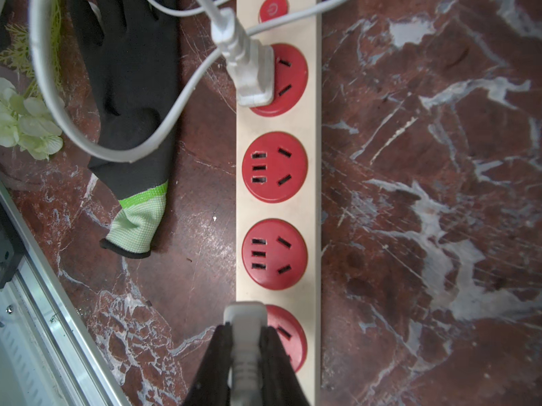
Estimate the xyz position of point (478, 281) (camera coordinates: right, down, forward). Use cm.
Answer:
(10.4, 3.7, 12.9)

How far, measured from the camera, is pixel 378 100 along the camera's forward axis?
14.1 cm

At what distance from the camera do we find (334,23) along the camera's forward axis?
14.8cm

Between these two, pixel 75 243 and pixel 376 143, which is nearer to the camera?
pixel 376 143

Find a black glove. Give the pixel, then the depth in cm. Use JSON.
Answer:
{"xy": [133, 105], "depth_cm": 18.2}

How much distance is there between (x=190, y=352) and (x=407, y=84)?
22.5 centimetres

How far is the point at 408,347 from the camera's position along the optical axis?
5.39 inches

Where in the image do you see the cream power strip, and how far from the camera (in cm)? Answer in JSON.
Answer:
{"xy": [275, 211], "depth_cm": 12.8}

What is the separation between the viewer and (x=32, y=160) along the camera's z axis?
236mm

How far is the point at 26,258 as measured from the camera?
0.24 metres

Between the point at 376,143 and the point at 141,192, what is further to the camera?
the point at 141,192

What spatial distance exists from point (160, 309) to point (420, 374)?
0.595ft

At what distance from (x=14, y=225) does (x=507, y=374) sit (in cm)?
44.7

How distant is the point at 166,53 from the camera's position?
0.562 feet

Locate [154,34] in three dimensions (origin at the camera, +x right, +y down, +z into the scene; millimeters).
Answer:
(-92, -123, 170)

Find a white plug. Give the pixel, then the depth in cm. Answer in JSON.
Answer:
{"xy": [250, 70], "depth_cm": 10.3}

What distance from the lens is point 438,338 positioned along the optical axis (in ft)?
0.44

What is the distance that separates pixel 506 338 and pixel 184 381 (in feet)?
0.67

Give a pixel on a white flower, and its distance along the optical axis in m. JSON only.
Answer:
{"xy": [17, 119], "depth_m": 0.193}

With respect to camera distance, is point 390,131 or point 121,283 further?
point 121,283

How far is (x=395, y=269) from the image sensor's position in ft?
0.46

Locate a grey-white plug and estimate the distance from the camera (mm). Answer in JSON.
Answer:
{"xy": [244, 316], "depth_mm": 93}
